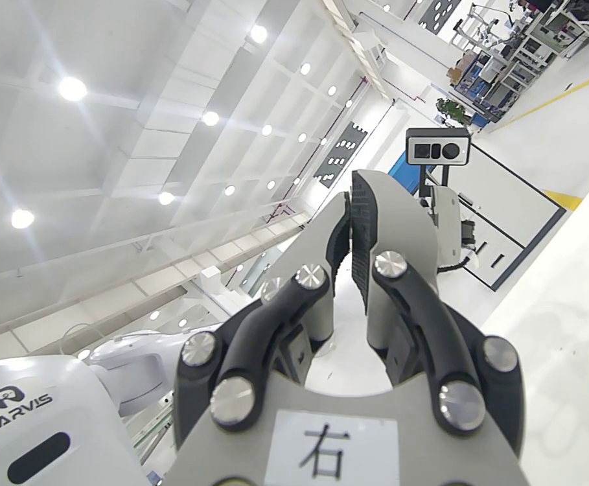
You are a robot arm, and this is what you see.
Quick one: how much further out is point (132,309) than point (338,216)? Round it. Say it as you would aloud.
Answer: Sixteen feet.
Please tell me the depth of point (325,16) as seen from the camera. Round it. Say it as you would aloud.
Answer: Fourteen feet.
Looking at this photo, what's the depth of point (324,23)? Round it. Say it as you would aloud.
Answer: Fifteen feet.
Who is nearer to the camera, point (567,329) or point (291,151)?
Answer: Point (567,329).
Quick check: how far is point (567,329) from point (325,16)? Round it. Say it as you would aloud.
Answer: Eighteen feet.
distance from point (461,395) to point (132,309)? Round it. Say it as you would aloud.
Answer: Nineteen feet.
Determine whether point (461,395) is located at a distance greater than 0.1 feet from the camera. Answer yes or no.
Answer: Yes.
